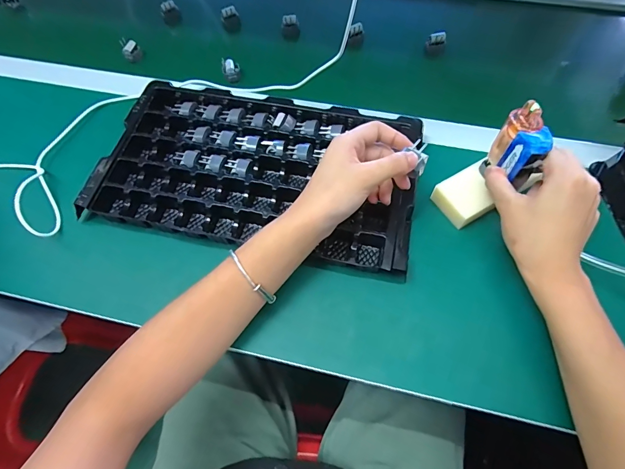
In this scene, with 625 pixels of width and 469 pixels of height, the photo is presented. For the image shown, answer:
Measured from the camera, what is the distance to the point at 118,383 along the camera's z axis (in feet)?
0.929

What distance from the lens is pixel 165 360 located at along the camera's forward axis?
0.292 metres

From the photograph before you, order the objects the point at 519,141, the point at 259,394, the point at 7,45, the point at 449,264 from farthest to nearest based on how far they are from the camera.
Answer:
the point at 7,45
the point at 259,394
the point at 449,264
the point at 519,141

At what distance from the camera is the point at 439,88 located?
2.018 ft

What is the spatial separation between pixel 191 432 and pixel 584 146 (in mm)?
613

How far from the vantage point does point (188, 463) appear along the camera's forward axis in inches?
17.11

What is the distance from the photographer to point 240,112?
1.482 feet

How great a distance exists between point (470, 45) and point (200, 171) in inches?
19.30

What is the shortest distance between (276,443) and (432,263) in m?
0.310

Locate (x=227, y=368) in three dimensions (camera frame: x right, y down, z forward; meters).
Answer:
(-0.121, 0.190, 0.504)

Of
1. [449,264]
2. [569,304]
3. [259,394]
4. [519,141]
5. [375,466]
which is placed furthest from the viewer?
[259,394]

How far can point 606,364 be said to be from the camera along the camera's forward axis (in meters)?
0.268

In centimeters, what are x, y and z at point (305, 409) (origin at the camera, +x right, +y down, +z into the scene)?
(-1.8, 45.3, 92.4)

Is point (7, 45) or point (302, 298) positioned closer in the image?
point (302, 298)

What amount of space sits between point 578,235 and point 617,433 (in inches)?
6.04

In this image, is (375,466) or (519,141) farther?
(375,466)

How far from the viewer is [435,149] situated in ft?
1.464

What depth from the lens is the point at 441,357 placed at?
34.6 cm

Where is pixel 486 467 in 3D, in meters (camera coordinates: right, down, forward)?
(0.349, 0.467, 0.713)

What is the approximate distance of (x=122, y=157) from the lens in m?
0.421

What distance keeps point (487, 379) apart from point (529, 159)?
0.683 feet

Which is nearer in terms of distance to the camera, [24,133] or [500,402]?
[500,402]

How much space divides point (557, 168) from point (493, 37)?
39.7 centimetres
